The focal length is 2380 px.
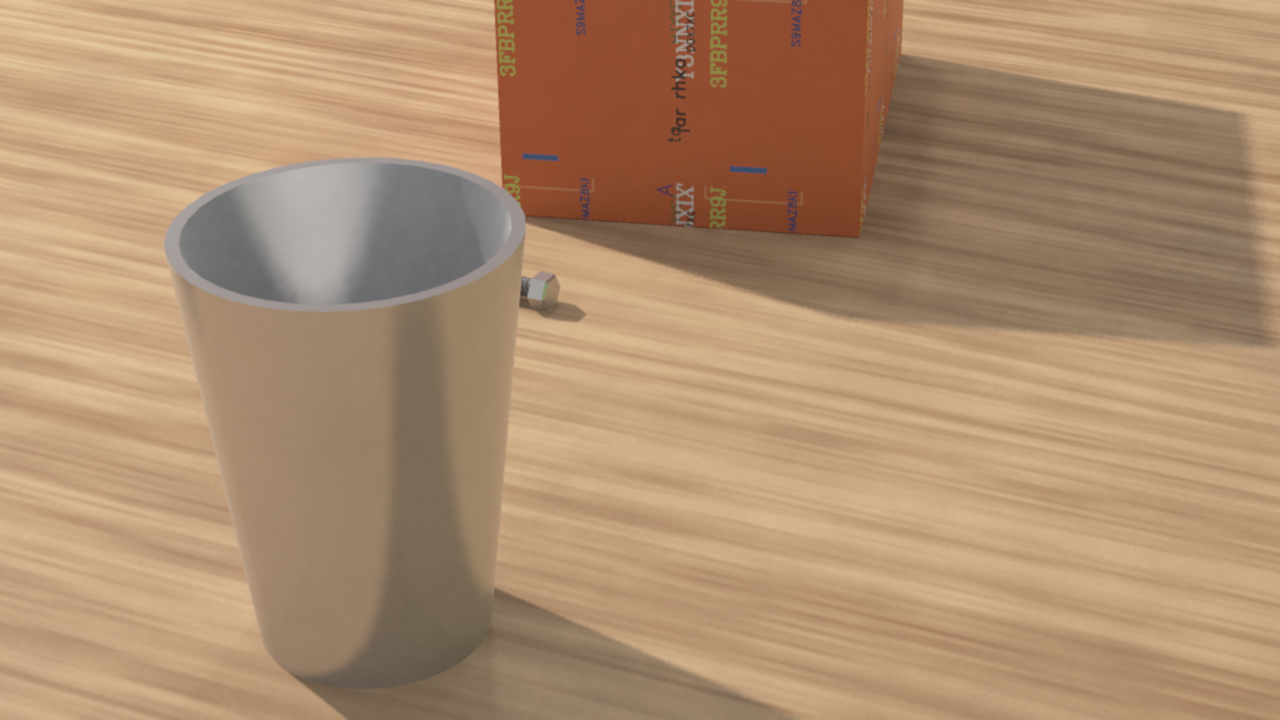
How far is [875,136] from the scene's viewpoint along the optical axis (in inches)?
29.44

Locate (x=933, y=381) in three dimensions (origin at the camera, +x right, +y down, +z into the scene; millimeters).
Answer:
(78, 6, 636)

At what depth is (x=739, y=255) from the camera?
70.5 centimetres

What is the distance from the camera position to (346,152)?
2.545ft

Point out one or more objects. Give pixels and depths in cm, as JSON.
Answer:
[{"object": "cup", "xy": [358, 402], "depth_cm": 47.4}]

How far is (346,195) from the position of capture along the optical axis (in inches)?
20.73

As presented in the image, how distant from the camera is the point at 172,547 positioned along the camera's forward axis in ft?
1.865

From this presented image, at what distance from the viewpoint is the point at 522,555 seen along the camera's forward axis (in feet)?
1.849

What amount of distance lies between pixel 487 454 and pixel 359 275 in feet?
0.192

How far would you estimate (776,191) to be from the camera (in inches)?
27.99

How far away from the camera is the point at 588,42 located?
0.699 meters

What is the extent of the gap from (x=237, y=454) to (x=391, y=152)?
0.971 feet

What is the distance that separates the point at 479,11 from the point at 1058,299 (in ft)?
0.987

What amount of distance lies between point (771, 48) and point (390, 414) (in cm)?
25.1

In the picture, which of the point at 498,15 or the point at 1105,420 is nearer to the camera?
the point at 1105,420

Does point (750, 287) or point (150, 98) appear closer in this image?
point (750, 287)

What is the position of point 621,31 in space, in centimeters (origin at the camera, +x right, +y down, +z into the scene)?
(-0.5, -9.6, 69.5)

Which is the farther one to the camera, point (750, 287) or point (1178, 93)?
point (1178, 93)
